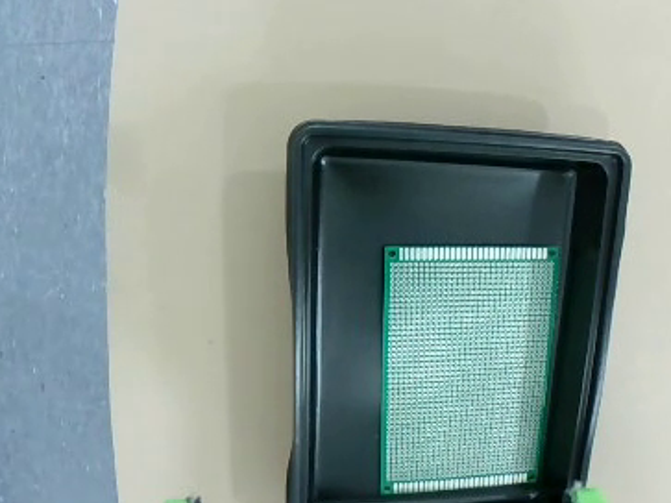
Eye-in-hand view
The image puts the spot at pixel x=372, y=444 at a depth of 11.7 inches.
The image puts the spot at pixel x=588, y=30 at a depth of 10.9 inches.
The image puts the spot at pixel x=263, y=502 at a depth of 11.7 inches.
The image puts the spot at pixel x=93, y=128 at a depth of 43.6 inches.
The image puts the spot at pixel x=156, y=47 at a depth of 10.2 inches.
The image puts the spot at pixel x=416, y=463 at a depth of 11.9 inches.
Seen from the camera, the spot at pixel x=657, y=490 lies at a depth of 12.8 inches.
